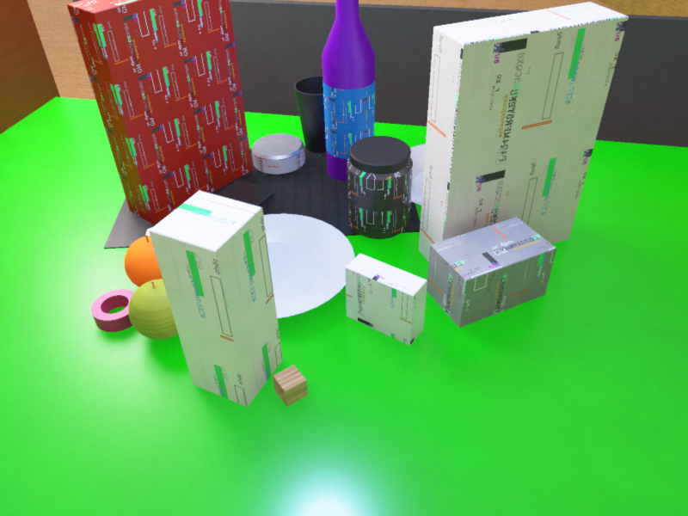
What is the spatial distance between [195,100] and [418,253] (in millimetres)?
372

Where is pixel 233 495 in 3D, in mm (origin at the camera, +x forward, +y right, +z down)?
(515, -97, 209)

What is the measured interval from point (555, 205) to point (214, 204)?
44.3 cm

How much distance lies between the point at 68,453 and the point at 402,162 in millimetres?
485

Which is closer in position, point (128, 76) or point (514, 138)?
point (514, 138)

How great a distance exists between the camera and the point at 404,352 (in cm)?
64.1

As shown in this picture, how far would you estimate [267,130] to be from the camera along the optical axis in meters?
1.068

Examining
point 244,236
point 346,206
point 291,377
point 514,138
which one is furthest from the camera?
point 346,206

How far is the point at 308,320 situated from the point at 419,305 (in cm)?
13.6

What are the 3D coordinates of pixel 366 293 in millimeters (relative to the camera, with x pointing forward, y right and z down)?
(642, 25, 39)

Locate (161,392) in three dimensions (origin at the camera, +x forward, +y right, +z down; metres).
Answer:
(0.606, -0.189, 0.139)

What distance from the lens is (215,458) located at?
0.544 m

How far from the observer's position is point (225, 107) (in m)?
0.857

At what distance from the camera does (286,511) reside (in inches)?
19.79

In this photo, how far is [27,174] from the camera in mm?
966

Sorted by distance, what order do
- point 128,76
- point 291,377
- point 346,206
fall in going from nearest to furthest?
1. point 291,377
2. point 128,76
3. point 346,206

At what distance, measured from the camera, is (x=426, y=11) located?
1.102 meters

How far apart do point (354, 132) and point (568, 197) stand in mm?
315

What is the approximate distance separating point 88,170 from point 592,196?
0.800 metres

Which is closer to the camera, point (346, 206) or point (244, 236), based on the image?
point (244, 236)

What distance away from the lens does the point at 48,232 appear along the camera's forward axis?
834mm

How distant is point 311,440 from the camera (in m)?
0.556
